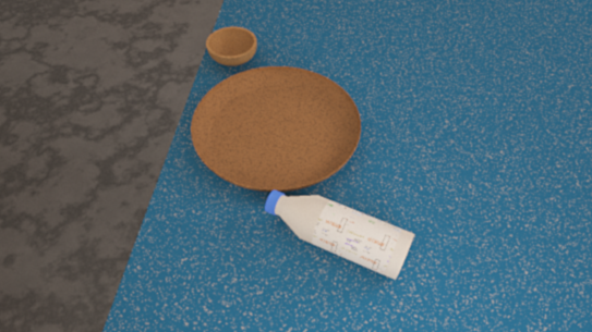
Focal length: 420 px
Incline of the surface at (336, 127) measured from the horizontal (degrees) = 0
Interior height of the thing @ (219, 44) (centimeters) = 3.1
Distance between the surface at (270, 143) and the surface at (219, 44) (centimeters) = 24.3
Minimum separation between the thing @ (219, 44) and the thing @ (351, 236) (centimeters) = 27.8
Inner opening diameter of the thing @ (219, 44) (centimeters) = 7.6
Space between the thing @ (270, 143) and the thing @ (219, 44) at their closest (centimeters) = 2.7
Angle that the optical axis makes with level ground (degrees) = 51
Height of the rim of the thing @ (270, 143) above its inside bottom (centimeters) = 2.0
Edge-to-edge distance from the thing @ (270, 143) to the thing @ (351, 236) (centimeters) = 0.8
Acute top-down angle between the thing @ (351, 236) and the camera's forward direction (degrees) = 63
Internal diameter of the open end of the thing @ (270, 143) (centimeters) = 24.9
